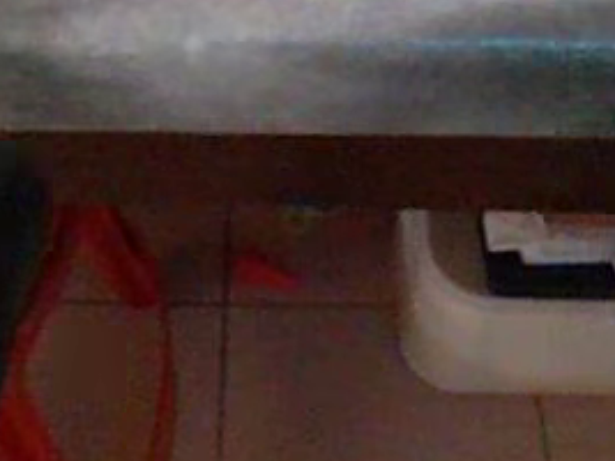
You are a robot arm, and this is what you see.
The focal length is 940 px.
Operator: Report the depth value at the spot at pixel 436,266. Roughly is fine. Tell me briefly.
Robot: 694 millimeters, roughly.
Operator: What's the camera depth reading for the spot at pixel 496,441? Roughly is fine. Tell me briefly.
Robot: 843 millimeters, roughly.
Operator: Quick one: depth of the spot at pixel 243,459? Roughly is fine. Answer in a sentence.
Robot: It's roughly 815 millimeters from the lens.
Operator: What's the z-distance of the spot at pixel 47,199 from the camera? Roughly is fine. Tell me briefly.
Robot: Close to 109 millimeters.
Operator: is the spot at pixel 56,88 behind the spot at pixel 240,397 depth-wise
Yes or no?
Robot: no
Operator: Straight-line distance, the spot at pixel 243,459 to the spot at pixel 240,397? Roughly is fine. Tell me briefly.
Robot: About 53 millimeters.
Operator: the depth at the spot at pixel 240,107? Roughly is fine. Answer in a sentence.
Robot: The depth is 102 millimeters.
